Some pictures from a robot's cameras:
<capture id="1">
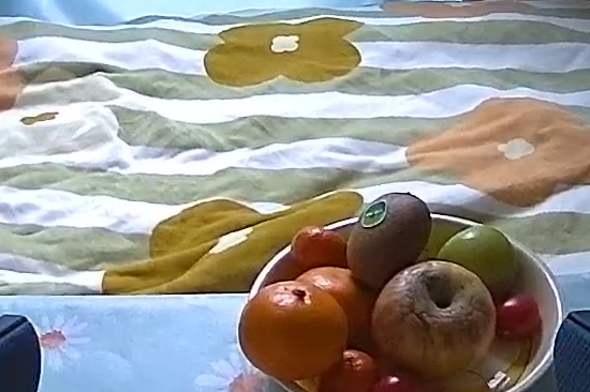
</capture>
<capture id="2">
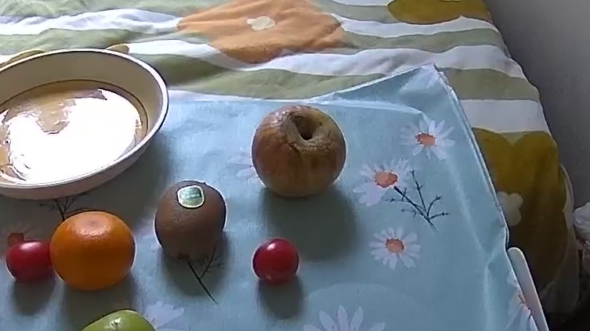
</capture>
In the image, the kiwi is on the left.
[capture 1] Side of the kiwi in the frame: right.
